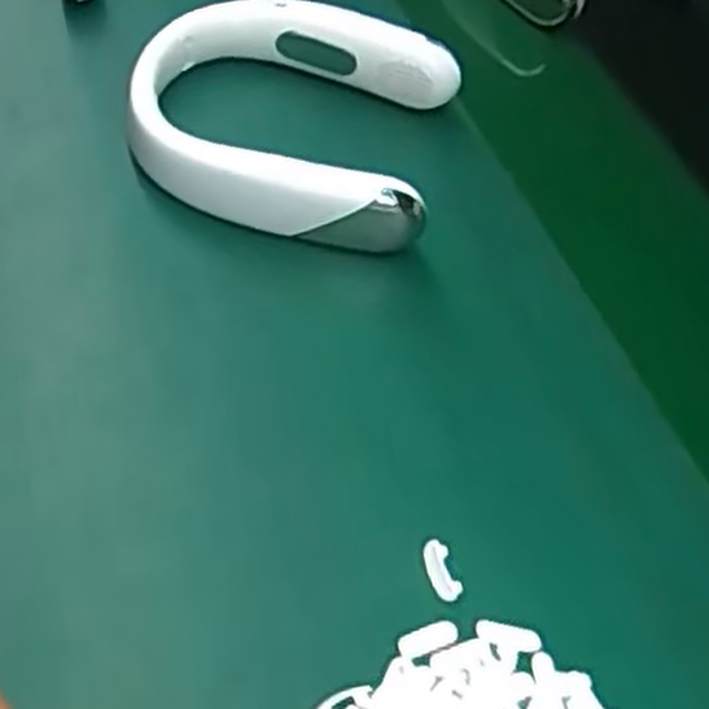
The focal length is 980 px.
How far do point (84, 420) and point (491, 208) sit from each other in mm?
296

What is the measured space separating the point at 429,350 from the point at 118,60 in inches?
11.33

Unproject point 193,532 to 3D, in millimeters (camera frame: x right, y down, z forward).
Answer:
(-80, 85, 493)

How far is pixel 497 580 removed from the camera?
0.508 meters

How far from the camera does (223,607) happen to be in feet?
1.569

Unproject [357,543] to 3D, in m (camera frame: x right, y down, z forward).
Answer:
(-0.002, 0.089, 0.504)

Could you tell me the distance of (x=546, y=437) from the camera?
557mm

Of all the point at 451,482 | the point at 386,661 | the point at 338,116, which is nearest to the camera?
the point at 386,661

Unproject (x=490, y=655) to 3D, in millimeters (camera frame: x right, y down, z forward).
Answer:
(57, 132, 488)

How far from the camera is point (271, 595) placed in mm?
484

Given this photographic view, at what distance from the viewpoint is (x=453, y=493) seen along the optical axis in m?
0.531

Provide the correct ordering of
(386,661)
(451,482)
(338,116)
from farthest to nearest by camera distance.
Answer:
(338,116), (451,482), (386,661)

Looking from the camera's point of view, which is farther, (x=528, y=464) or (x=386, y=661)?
(x=528, y=464)

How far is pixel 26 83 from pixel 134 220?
0.137 metres

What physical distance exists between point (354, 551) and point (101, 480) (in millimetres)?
129

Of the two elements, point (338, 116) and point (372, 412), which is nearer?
point (372, 412)

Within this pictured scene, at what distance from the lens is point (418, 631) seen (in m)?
0.486

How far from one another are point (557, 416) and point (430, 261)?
0.117 metres

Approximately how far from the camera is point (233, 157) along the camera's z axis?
56.1 cm

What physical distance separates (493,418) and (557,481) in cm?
4.5

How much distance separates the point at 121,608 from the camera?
18.35 inches

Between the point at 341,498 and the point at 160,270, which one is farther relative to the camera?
the point at 160,270

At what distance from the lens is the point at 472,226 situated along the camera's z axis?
0.634 metres
